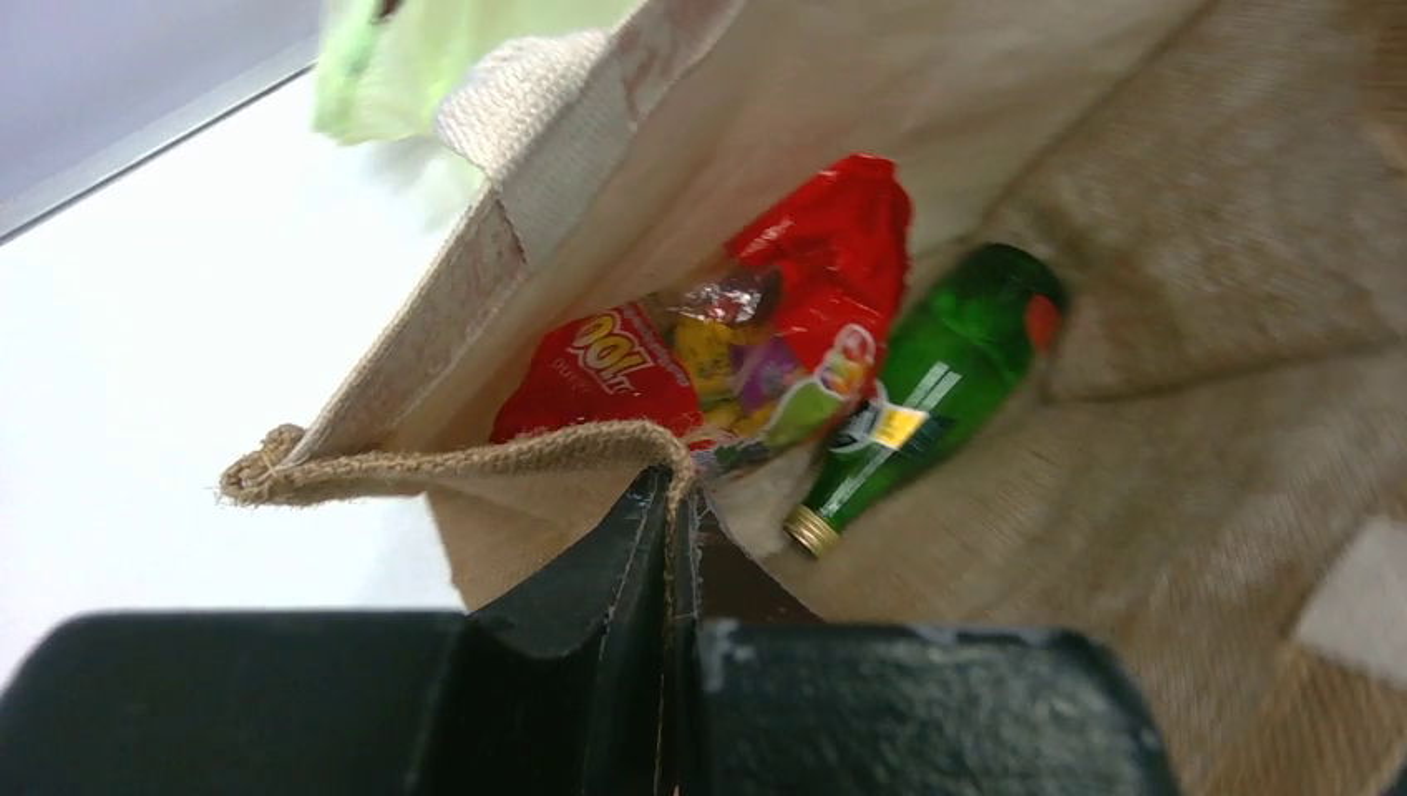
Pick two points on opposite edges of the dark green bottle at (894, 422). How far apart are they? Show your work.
Real size ≈ 19.0 cm
Edge pixels: (789, 533), (1044, 266)
Apparent size = √((1044 - 789)² + (533 - 266)²) = 369 px
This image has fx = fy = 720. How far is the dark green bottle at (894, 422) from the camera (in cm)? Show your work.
Depth = focal length · real size / apparent size = 720 · 19.0 / 369 = 37.1 cm
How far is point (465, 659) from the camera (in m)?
0.04
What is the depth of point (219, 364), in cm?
40.7
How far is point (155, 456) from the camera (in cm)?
38.9
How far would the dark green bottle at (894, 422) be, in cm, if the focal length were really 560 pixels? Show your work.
Depth = focal length · real size / apparent size = 560 · 19.0 / 369 = 28.8 cm
